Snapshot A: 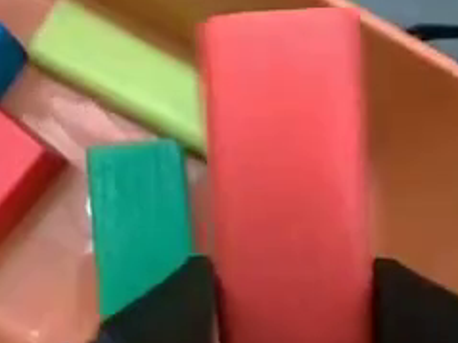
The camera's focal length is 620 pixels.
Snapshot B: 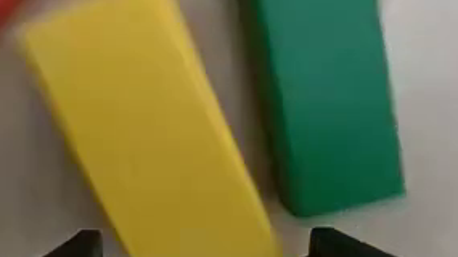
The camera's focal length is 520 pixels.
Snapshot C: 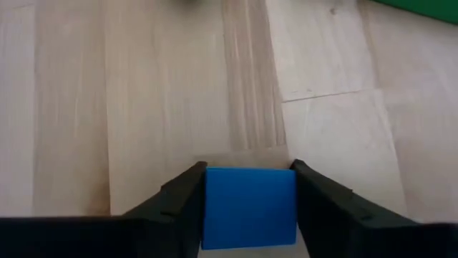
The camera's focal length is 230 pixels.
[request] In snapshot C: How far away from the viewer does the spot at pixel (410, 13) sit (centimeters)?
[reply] 8.8 cm.
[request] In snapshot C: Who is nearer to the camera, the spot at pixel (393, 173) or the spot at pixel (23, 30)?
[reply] The spot at pixel (393, 173).
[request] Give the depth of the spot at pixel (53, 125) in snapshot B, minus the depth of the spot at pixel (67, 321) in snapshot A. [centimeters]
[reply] -10.6 cm.
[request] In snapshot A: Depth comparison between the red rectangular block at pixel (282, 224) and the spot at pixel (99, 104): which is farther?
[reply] The spot at pixel (99, 104).
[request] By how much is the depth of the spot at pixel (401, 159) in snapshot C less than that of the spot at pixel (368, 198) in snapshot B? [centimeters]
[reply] 3.1 cm.
